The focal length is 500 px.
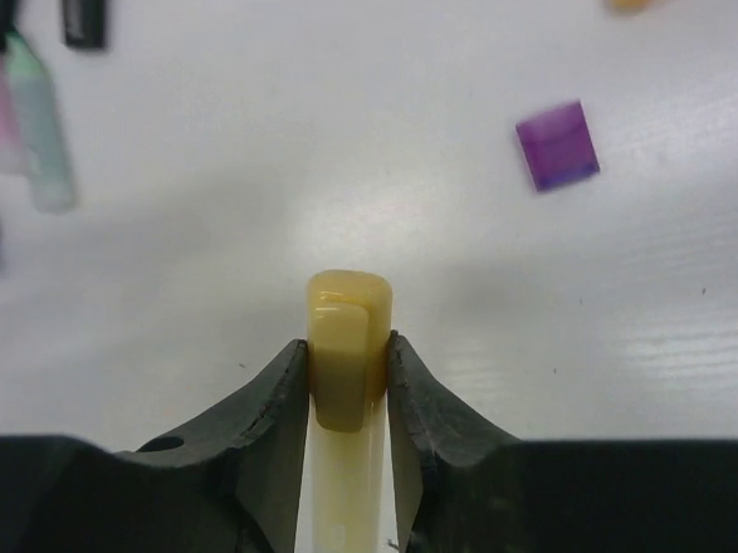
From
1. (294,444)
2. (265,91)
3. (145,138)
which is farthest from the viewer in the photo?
(145,138)

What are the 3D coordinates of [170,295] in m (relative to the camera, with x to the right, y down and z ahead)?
(-0.112, 0.011, 0.279)

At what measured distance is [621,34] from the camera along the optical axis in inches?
8.02

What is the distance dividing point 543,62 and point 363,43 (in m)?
0.082

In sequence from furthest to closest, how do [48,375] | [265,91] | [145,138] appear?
1. [48,375]
2. [145,138]
3. [265,91]

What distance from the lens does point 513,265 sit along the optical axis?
0.225m

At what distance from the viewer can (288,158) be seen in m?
0.250

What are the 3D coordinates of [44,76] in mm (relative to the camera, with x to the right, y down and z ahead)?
(-186, -115, 282)

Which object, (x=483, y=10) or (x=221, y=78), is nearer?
(x=483, y=10)

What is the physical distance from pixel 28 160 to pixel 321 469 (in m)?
0.260

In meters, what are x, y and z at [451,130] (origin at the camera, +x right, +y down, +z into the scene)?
(0.038, -0.066, 0.226)

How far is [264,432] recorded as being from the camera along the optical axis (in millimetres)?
79

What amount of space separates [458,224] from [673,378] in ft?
0.375

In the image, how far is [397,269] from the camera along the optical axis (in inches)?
9.45

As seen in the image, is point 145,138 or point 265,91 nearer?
point 265,91

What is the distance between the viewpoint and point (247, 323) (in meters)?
0.267

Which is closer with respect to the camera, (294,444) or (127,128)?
(294,444)

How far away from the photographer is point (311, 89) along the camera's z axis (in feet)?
0.798

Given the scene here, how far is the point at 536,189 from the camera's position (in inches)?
8.58

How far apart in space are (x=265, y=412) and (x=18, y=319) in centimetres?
30.4

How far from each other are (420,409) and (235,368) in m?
0.201

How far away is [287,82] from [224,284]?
109 mm

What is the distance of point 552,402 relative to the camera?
0.743ft
